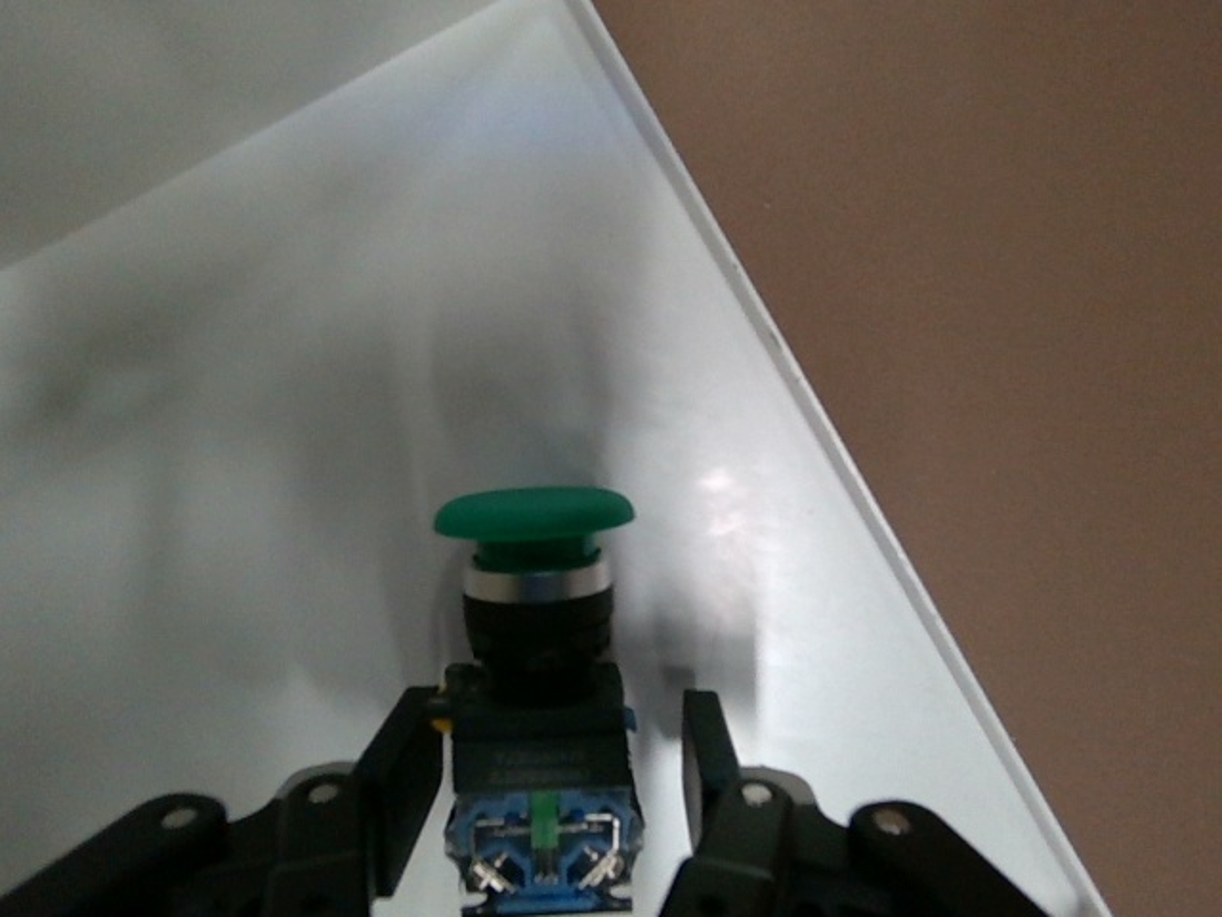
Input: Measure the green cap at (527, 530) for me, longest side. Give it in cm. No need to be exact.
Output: ~3 centimeters
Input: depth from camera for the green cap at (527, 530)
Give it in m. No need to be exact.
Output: ~0.14 meters
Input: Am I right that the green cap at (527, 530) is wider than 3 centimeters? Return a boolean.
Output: false
